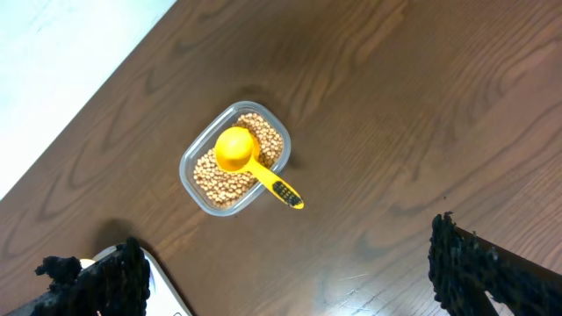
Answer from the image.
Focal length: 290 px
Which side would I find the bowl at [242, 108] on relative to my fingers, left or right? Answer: left
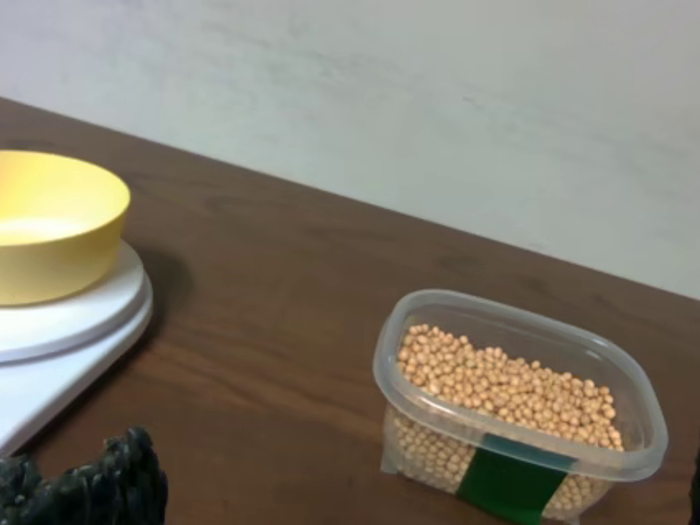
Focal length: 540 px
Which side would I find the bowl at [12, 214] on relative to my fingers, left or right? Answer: left
